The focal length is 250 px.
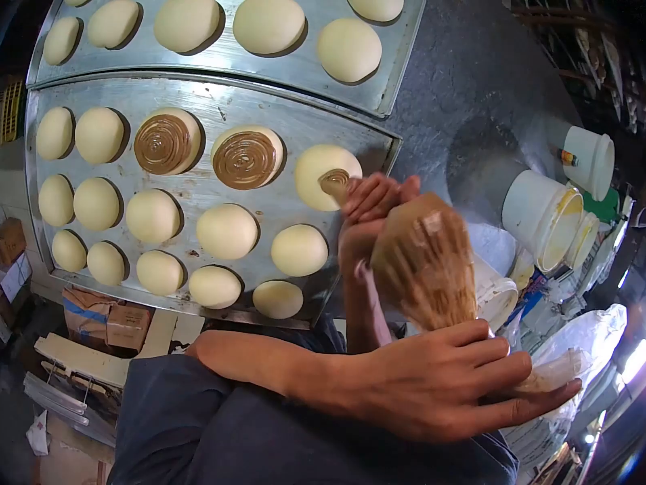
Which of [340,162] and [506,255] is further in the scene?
[506,255]

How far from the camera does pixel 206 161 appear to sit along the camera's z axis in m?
0.329

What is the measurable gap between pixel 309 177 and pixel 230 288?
24.5 centimetres

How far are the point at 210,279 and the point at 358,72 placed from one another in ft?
1.352

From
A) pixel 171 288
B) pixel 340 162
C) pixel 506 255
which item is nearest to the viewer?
pixel 340 162

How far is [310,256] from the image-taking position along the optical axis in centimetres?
40.6

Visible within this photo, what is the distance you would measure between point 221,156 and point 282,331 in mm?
358

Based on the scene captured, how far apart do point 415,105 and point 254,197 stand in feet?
1.013

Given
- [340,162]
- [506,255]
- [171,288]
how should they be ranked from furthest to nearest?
[506,255] > [171,288] > [340,162]

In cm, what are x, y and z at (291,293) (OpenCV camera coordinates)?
(-5.8, 9.5, 45.3)

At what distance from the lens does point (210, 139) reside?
316 millimetres

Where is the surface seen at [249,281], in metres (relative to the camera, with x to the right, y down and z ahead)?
(-0.145, 0.076, 0.471)

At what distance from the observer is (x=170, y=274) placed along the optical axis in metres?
0.390

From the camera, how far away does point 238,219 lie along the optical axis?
364 mm

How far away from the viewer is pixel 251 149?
0.956 ft

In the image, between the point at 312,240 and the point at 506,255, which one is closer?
the point at 312,240

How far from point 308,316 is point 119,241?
1.448 ft

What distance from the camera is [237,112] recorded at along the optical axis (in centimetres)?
30.5

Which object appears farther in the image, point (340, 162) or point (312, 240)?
point (312, 240)

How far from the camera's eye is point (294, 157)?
0.359m

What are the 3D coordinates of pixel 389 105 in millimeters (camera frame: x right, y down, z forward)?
(100, -201, 317)

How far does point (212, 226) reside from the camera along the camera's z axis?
1.151 ft

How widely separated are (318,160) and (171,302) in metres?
0.410
